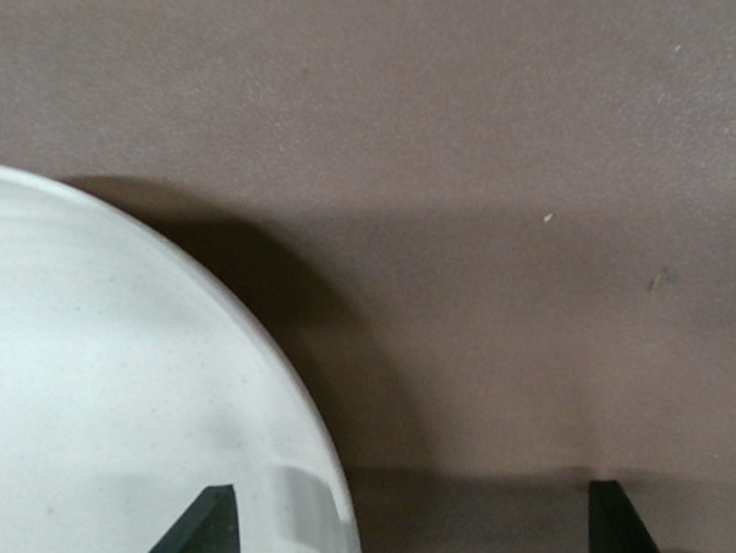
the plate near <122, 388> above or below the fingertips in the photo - above
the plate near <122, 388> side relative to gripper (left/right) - left
